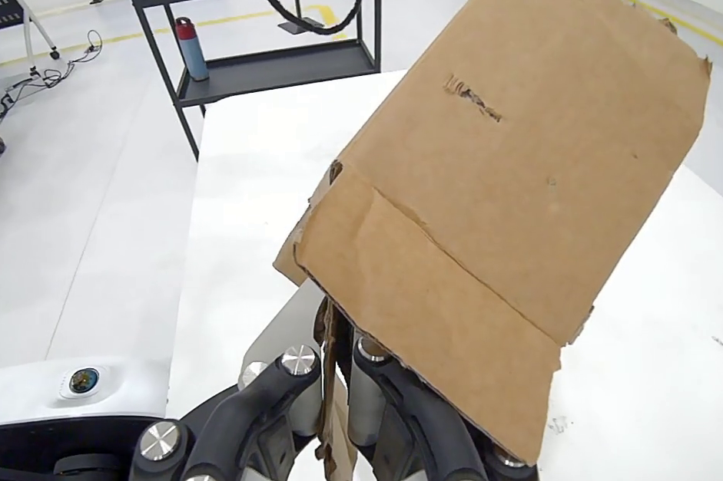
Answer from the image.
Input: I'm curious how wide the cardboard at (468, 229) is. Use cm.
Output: About 6.6 cm.
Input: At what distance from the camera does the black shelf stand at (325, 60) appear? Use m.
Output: About 1.351 m.
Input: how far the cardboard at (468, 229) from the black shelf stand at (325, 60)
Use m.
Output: About 1.459 m.
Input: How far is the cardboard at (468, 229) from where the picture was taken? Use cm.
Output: About 8.2 cm.
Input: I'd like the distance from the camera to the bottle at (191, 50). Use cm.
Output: About 123.2 cm.
